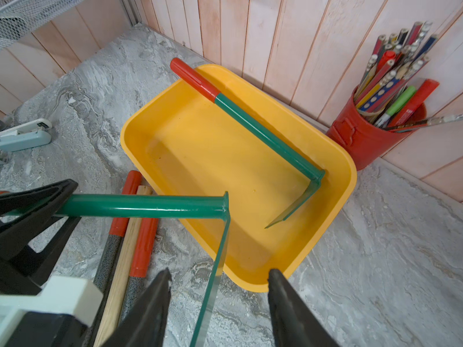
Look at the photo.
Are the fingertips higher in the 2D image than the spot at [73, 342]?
yes
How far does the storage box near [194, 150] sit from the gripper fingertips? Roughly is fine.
approximately 13 in
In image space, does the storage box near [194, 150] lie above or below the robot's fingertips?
above
